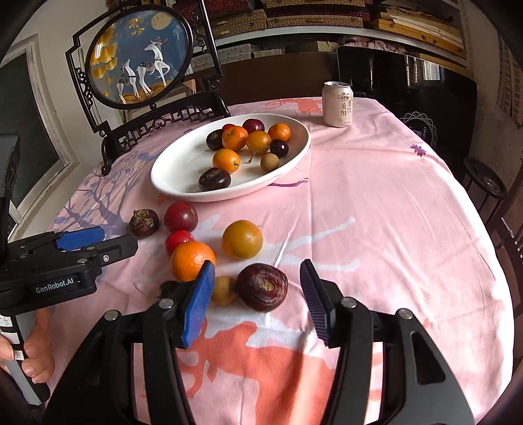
**Question:** Please work out how wide the big dark purple fruit at pixel (262, 286) is. In centimeters, please.
**Answer:** 3.9 cm

**Question:** camera to the tangerine at pixel (189, 256) distance pls
In centimeters, please.
**Answer:** 15.6 cm

**Question:** Which has more distance from the camera: the big dark purple fruit at pixel (262, 286) or the can?
**Answer:** the can

